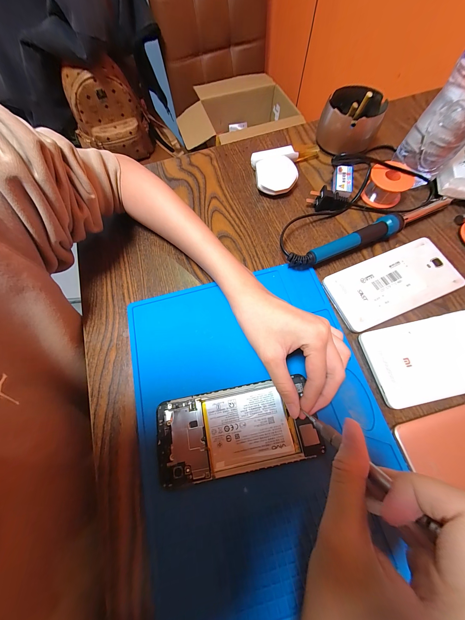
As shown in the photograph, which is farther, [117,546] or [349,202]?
[349,202]

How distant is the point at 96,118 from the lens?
0.656 meters

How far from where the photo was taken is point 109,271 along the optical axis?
0.270 m

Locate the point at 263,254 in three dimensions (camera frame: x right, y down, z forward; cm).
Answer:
(4.1, -7.2, 27.0)

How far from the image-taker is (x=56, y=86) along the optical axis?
2.079 feet

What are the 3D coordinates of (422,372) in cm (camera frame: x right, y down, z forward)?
(18.6, 6.1, 20.2)

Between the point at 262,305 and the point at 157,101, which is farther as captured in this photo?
the point at 157,101

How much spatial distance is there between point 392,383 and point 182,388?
208 mm

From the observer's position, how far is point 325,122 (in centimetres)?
32.1

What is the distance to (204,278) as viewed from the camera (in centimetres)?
26.0

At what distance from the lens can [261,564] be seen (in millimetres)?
165

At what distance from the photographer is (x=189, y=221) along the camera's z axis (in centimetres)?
22.7

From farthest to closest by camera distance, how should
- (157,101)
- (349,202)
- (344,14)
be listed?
(157,101) → (344,14) → (349,202)

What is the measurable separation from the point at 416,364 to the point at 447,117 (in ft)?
0.890

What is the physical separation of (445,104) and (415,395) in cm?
30.7

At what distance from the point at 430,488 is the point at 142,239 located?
33.7cm

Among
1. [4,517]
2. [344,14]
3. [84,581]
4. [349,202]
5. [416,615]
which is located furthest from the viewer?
[344,14]

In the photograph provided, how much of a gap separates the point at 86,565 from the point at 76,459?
0.304 ft

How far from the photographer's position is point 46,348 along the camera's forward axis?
0.743 ft

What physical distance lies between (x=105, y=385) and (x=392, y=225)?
1.241ft

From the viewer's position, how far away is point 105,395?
8.49 inches

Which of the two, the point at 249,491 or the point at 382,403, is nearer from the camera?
the point at 249,491

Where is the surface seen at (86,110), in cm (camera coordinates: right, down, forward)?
(-44.1, -60.4, 62.6)
